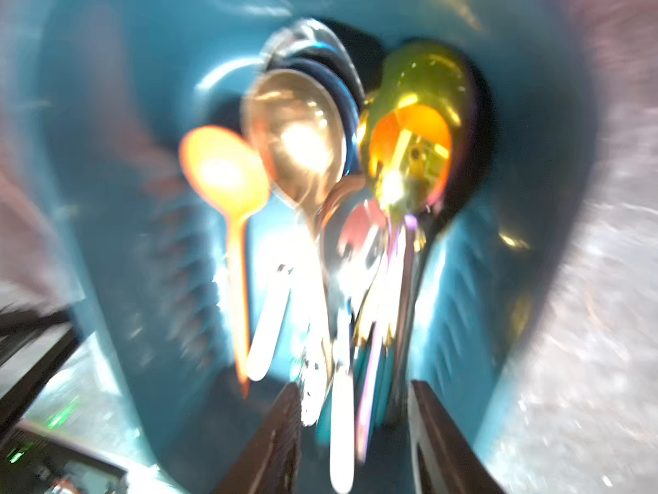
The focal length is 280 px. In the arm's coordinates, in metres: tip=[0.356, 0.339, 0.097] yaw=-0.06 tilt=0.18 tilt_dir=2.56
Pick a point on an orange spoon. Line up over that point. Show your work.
Orange spoon: at (226, 175)
Spot straight below the gripper: (371, 311)
Offset right in the image: about -0.072 m
Offset up in the image: about 0.061 m
Image right, in the arm's axes = (cos(yaw), sin(yaw)) = (cos(-0.06), sin(-0.06)) = (0.998, -0.060)
Image up, in the arm's axes = (-sin(yaw), cos(yaw)) = (0.060, 0.998)
Move = offset right * image right + offset up * image up = -0.072 * (0.998, -0.060) + 0.061 * (0.060, 0.998) = (-0.068, 0.065) m
Target = tip + move = (0.356, 0.339) + (-0.068, 0.065) = (0.288, 0.404) m
Length of the move = sqrt((-0.068)^2 + 0.065^2) = 0.094 m
Lined up before moving (within 0.02 m)? 0.094 >= 0.02, so no
